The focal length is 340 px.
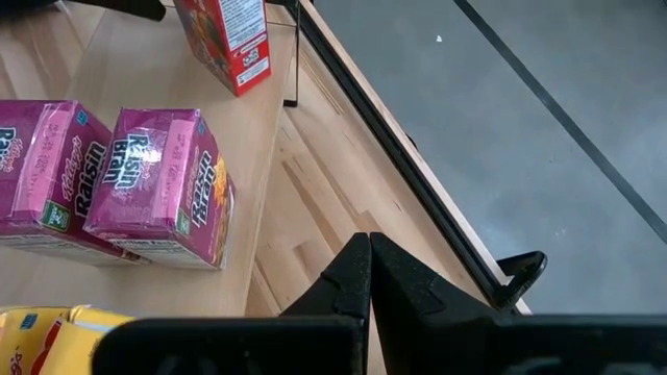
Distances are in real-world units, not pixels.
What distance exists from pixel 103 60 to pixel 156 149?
233 millimetres

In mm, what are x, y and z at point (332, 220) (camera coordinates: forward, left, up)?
(451, 9, -42)

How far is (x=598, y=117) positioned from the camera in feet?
5.612

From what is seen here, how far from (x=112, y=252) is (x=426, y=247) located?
35.8cm

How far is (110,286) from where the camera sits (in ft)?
0.848

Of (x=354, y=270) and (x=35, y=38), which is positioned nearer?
(x=354, y=270)

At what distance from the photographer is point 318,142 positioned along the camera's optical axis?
489 millimetres

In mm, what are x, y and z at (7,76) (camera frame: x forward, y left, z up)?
(466, 462, 155)

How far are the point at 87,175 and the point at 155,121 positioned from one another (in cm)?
5.4

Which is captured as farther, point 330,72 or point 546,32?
point 546,32

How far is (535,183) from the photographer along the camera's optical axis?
4.963 ft

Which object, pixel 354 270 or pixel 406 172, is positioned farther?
pixel 406 172

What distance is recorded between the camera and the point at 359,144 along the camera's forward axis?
496 mm

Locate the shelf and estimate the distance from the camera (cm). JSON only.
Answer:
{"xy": [137, 63], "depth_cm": 33.3}

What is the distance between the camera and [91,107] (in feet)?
1.018

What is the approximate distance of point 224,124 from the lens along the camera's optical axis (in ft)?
1.050

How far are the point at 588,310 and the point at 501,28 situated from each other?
1.478 metres

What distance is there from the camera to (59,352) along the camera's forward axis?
5.29 inches
